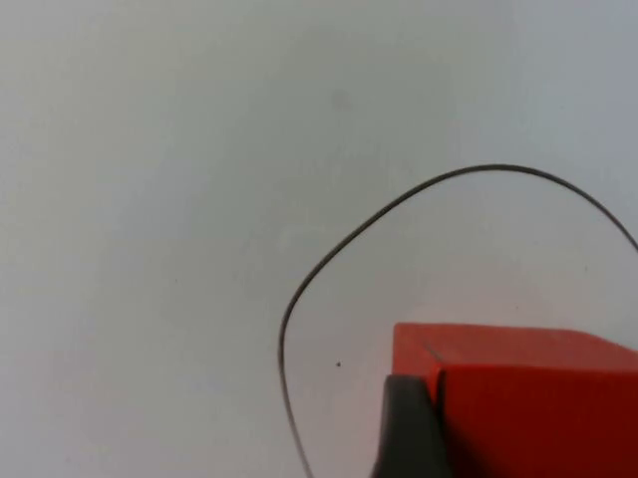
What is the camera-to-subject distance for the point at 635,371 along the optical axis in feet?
0.363

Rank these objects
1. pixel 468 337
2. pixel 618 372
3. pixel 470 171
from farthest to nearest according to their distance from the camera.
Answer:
1. pixel 470 171
2. pixel 468 337
3. pixel 618 372

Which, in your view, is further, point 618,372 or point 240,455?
point 240,455

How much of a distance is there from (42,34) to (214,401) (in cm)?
10.4

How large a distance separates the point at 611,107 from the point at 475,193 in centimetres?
4.2

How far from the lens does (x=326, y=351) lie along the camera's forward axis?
0.157 metres

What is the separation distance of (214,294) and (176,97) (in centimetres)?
5.2

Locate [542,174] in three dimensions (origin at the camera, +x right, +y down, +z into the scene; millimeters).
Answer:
(58, -21, 159)

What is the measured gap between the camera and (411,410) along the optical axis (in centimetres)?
10.0

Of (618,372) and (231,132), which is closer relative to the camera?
(618,372)

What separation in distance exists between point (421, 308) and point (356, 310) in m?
0.017

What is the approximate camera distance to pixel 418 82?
0.520ft

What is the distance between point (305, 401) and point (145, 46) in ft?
0.329

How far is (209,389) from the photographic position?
6.18 inches

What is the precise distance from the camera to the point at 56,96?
15.6cm

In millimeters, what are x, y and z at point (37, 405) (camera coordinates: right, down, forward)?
(-71, 38, 156)

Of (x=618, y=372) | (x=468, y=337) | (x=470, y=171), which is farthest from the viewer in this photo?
(x=470, y=171)

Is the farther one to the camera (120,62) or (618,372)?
(120,62)

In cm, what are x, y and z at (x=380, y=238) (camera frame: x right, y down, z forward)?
(1.6, -0.5, 15.8)

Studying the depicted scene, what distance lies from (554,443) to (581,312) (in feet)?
0.196

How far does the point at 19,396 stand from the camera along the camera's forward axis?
6.14 inches

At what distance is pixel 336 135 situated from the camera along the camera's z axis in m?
0.158

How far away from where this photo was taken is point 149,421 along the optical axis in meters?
0.157
